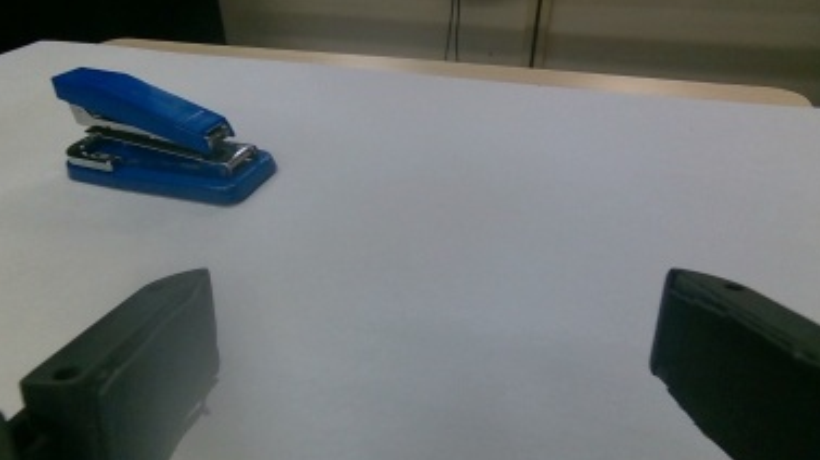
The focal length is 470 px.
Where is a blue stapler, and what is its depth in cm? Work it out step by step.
Location: (159, 148)
Edges: (152, 194), (169, 93)
Size in pixels = sqrt((169 - 152)^2 + (194 - 93)^2) = 102 px
Real size ≈ 5.9 cm
Depth = focal length * real size / size in pixels = 470 * 5.9 / 102 = 27.2 cm
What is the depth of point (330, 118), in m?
0.35
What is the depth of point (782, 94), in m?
0.40
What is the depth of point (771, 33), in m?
1.17
